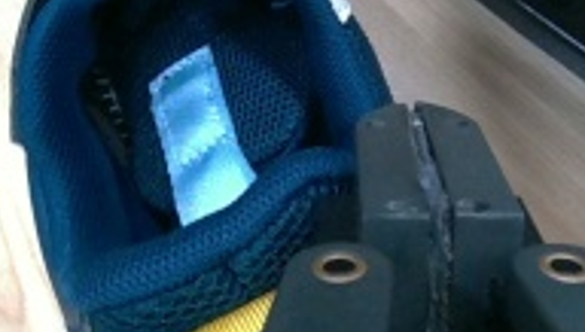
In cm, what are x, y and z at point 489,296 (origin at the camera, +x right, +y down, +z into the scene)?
(2.2, 1.4, 7.2)

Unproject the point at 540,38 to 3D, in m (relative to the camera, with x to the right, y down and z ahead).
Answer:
(0.084, -0.043, 0.214)

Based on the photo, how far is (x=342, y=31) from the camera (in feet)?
0.407

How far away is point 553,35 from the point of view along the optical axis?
210mm

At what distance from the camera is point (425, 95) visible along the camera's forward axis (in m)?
0.217

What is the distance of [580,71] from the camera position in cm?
20.8

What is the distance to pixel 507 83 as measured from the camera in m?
0.213

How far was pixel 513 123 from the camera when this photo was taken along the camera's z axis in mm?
206

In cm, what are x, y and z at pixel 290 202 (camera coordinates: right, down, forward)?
(0.0, 0.5, 9.6)

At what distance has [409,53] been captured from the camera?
8.88 inches

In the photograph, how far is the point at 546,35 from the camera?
0.212 meters

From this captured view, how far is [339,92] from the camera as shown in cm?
12.1
